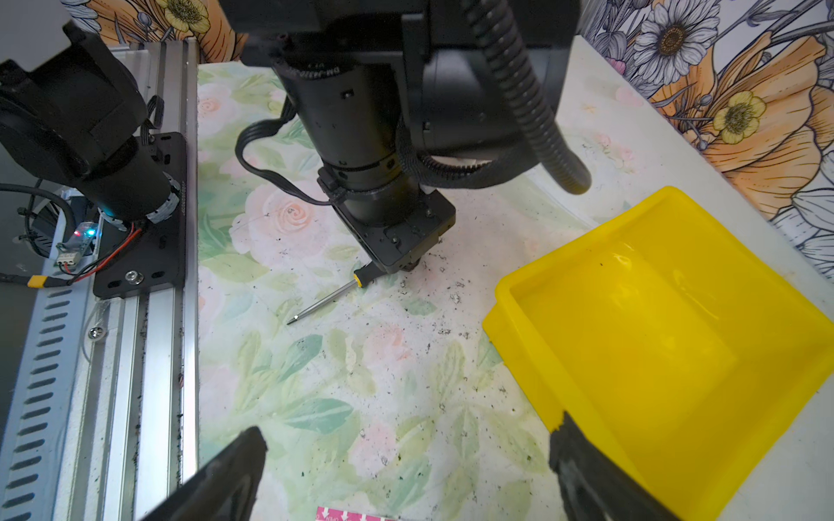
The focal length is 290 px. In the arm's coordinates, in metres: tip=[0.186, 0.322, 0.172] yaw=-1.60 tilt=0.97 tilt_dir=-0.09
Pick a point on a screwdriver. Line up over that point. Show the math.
Screwdriver: at (363, 272)
Where the gripper would land: (390, 442)
Gap right in the picture ~ -0.030 m
Gap up in the picture ~ 0.138 m
Picture right, in the arm's axes = (cos(yaw), sin(yaw)) = (cos(-1.60), sin(-1.60)) = (-0.029, -1.000)
Picture up, in the arm's axes = (-sin(yaw), cos(yaw)) = (1.000, -0.029)
Move = gap right * picture right + gap up * picture up = -0.030 * (-0.029, -1.000) + 0.138 * (1.000, -0.029) = (0.139, 0.026) m
Goal = tip + move = (0.186, 0.322) + (0.139, 0.026) = (0.325, 0.348) m
Length of the move = sqrt(0.139**2 + 0.026**2) = 0.141 m
Lined up already (within 0.02 m)? 0.141 >= 0.02, so no
